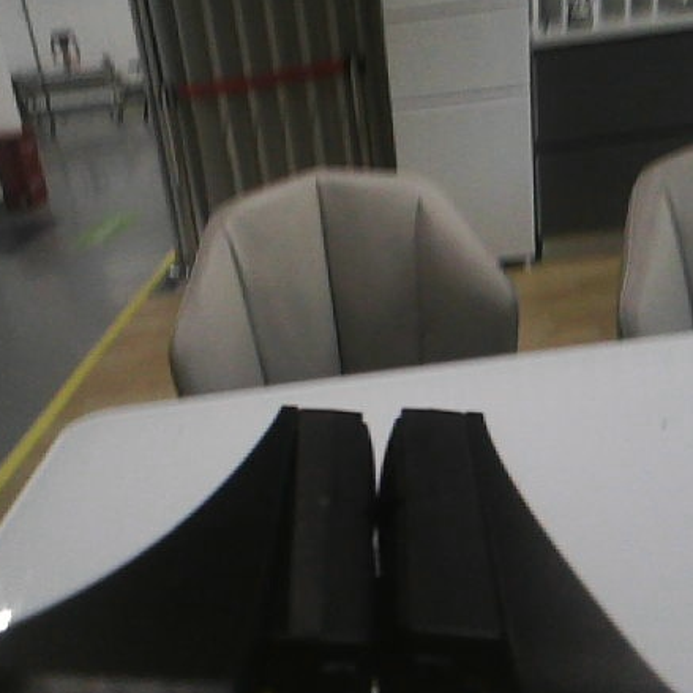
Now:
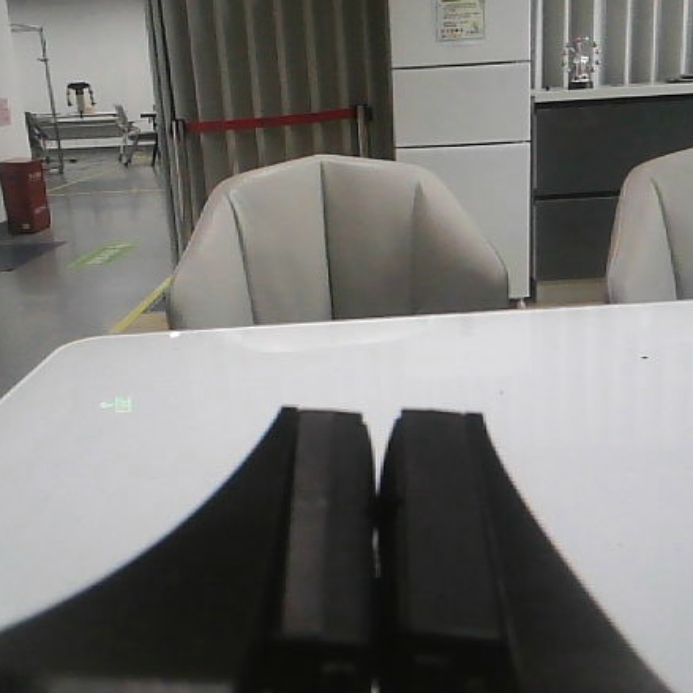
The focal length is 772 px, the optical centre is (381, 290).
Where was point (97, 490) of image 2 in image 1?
hidden
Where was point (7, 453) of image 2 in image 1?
[19, 589]
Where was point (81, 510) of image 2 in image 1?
hidden
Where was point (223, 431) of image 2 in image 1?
hidden
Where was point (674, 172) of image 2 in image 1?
[686, 175]
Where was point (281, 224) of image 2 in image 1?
[280, 253]
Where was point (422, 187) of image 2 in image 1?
[423, 203]
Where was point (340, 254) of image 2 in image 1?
[342, 278]
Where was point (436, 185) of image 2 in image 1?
[438, 200]
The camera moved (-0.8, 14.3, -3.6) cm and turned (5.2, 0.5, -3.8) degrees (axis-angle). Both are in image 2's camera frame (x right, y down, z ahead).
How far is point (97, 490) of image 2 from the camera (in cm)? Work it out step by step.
In image 1: hidden, so can't triangulate
Estimated depth ≈ 57.0 cm
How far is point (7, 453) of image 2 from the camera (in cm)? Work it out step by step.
In image 1: (19, 589)
Lens distortion: small
Without the rotation = (19, 589) rotated by (-5.2, -0.5, 3.8) degrees = (-26, 648)
Parallax in y = 648 - 453 = 195 px
Pixels from centre = 648 - 290 = 358 px
Depth = (focal length · move down - pixels from centre · move ahead) / parallax = (772 · 14.3 - 358 · (-3.6)) / 195 = (11039.6 - (-1288.8)) / 195 = 12328.4 / 195 = 63.2 cm
